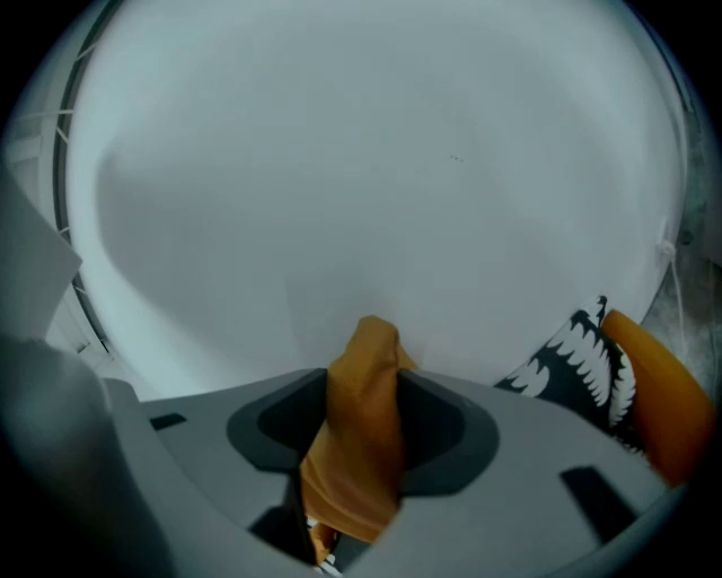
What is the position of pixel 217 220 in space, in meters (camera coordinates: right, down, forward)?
(-0.112, -0.051, 0.105)

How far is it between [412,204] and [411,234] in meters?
0.017

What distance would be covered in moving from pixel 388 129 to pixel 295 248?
0.092m

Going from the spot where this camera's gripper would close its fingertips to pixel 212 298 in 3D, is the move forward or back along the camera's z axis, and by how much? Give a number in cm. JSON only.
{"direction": "forward", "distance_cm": 3.2}

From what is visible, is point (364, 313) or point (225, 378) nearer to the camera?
point (364, 313)

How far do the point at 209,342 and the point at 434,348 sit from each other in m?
0.264

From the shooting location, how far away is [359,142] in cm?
7.8

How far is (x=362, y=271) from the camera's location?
0.112m

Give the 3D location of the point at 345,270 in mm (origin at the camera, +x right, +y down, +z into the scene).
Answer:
(-10, -11, 113)

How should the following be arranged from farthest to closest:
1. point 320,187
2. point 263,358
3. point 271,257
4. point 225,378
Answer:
point 225,378
point 263,358
point 271,257
point 320,187

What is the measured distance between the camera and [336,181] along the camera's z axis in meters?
0.089

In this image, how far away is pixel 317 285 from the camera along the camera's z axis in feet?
0.392

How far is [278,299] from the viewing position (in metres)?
0.129

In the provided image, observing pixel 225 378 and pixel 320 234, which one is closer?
pixel 320 234

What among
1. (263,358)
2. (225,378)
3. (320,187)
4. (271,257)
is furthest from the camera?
(225,378)

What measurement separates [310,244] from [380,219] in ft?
0.155

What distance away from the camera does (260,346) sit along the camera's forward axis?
6.22 inches

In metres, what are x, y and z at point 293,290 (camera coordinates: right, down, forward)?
(-0.051, 0.003, 0.124)

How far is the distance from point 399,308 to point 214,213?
16.0 cm

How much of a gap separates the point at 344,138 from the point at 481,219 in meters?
0.093

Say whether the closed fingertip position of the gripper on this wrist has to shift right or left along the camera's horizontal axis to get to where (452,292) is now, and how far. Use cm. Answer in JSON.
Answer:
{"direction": "right", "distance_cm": 7.0}

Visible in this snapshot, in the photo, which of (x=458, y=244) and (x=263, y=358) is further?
(x=263, y=358)

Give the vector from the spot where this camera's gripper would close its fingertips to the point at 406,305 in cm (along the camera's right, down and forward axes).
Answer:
(3.9, -4.0, 1.2)

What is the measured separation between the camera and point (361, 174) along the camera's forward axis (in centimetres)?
8.6

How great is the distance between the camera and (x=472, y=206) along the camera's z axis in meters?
0.086

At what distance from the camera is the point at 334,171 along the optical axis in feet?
0.283

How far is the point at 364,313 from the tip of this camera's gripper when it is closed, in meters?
0.039
